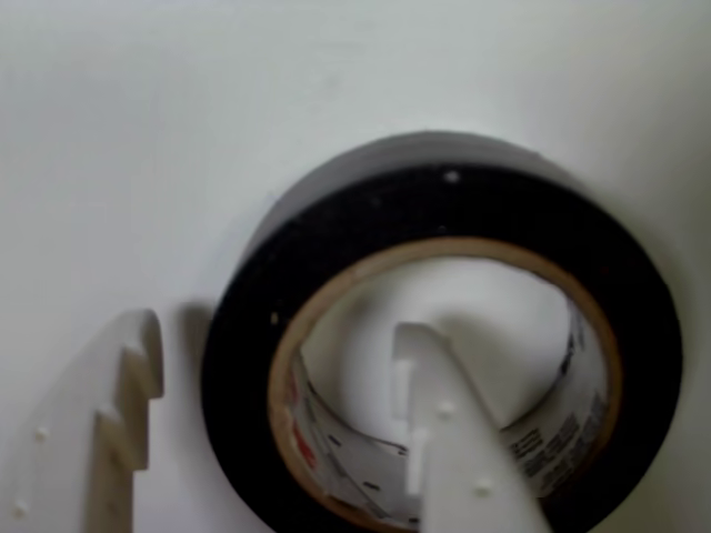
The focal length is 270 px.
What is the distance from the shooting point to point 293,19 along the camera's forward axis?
91 mm

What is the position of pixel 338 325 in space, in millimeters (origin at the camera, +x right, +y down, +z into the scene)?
(-4, 24, 108)

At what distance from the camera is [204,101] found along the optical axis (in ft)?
0.316

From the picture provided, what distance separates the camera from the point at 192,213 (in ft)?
0.338

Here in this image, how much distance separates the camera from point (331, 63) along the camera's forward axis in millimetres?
93

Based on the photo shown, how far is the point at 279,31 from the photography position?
0.301 feet

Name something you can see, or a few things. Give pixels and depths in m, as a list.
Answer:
- tape roll (334, 268): 0.079 m

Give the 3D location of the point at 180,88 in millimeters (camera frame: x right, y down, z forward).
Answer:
(-59, -63, 96)

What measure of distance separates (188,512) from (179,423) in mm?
47

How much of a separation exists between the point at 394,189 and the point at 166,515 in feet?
0.589

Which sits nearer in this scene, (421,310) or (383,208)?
(383,208)

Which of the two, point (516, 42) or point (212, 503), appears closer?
point (516, 42)

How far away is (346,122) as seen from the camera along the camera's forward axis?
0.316 ft

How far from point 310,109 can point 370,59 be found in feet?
0.085

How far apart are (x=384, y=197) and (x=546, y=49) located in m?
0.079

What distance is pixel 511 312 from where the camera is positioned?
0.106 metres

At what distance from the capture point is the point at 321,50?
9.3 centimetres
